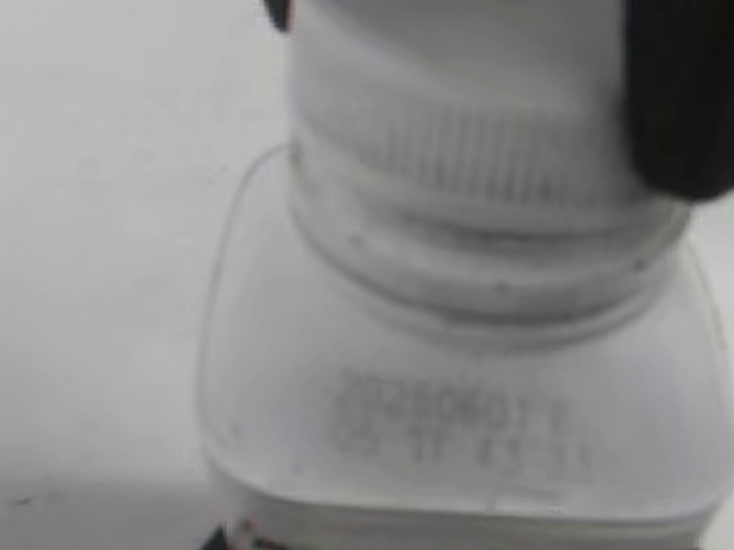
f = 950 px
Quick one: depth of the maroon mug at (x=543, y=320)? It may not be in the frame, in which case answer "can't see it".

can't see it

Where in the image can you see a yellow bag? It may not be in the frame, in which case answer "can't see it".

can't see it

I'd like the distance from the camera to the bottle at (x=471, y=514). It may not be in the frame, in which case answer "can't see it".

7.3 cm

